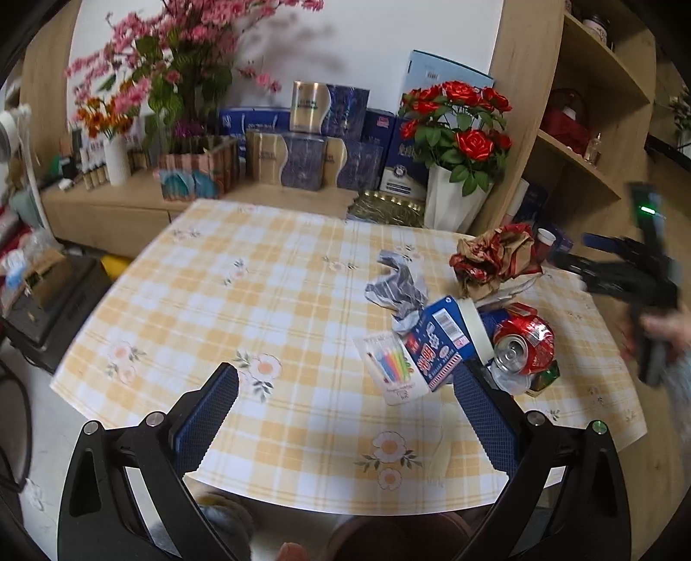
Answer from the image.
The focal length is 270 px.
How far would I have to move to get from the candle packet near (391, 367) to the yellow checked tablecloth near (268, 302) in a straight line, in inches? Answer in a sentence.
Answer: Measured in 3D, the distance from the candle packet near (391, 367) to the yellow checked tablecloth near (268, 302) is 7.8 in.
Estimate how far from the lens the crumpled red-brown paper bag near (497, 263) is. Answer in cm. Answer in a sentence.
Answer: From the viewpoint of this photo, the crumpled red-brown paper bag near (497, 263) is 31.9 cm away.
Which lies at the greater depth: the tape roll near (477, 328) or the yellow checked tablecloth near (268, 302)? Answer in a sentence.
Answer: Of the tape roll near (477, 328) and the yellow checked tablecloth near (268, 302), the one sitting further away is the yellow checked tablecloth.
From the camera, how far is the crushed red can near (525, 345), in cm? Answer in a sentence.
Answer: From the viewpoint of this photo, the crushed red can near (525, 345) is 26.1 cm away.
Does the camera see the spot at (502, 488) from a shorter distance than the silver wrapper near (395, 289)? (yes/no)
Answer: Yes
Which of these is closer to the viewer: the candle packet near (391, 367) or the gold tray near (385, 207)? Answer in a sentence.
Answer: In this photo, of the candle packet near (391, 367) and the gold tray near (385, 207), the one closer to the camera is the candle packet.
